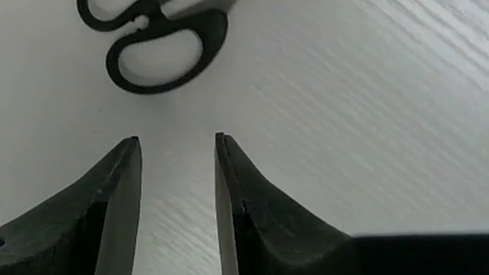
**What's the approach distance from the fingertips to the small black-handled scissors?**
6.8 cm

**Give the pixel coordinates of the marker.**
I'd need a view that shows the marker, and this one doesn't.

